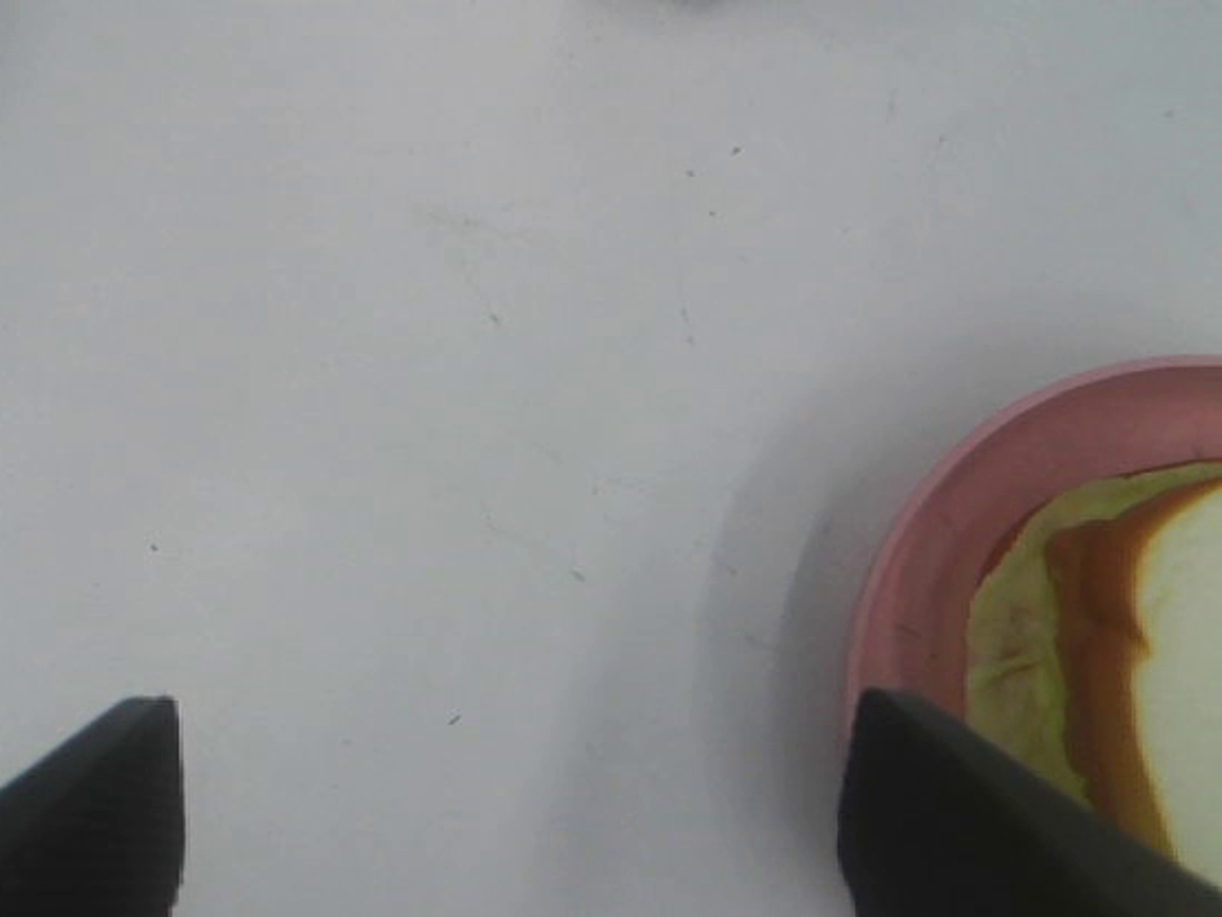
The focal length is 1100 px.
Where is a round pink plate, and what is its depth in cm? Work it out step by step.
Pixel: (924, 533)
Opposite edges: (844, 695), (1183, 359)
Apparent size = sqrt((1183 - 844)^2 + (695 - 359)^2) = 477 px
Physical size: about 13.2 cm
Distance from the camera = focal length * physical size / apparent size = 1100 * 13.2 / 477 = 30.4 cm
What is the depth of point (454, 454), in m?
0.33
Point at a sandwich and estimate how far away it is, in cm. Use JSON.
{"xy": [1134, 641], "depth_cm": 27.2}
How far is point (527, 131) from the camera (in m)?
0.35
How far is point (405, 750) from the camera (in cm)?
31.2
